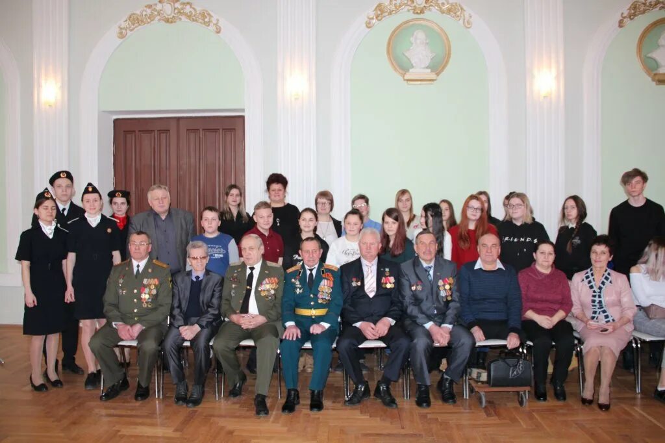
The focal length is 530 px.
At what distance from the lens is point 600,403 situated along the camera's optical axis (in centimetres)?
368

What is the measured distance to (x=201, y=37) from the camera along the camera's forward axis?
20.5 ft

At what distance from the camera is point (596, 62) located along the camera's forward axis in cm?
596

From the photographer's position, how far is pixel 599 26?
5.98 meters

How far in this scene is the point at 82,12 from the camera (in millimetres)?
6367

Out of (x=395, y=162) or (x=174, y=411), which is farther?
(x=395, y=162)

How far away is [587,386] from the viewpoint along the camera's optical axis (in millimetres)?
3789

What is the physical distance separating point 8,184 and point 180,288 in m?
3.71

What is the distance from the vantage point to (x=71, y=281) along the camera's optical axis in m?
4.35

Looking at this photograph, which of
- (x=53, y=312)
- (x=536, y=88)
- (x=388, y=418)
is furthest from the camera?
(x=536, y=88)

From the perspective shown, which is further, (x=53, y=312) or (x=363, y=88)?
(x=363, y=88)

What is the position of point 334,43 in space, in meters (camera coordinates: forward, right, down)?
(6.12, 0.03, -2.06)

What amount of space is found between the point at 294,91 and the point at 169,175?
6.17 ft

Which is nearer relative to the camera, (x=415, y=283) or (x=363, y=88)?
(x=415, y=283)

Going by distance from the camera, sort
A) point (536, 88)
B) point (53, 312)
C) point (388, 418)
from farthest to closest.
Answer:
point (536, 88) → point (53, 312) → point (388, 418)

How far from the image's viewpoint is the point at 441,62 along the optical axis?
6.12 m

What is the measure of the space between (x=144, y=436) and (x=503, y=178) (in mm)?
4523

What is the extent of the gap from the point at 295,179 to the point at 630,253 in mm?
3463

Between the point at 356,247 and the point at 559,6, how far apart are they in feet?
12.4

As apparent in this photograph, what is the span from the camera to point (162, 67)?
630 centimetres

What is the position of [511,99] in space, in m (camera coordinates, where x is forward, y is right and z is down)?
(6.04, 2.04, -1.39)

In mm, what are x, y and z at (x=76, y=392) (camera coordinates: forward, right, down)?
(4074, -1966, 1317)

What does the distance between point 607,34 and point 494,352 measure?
3780 millimetres
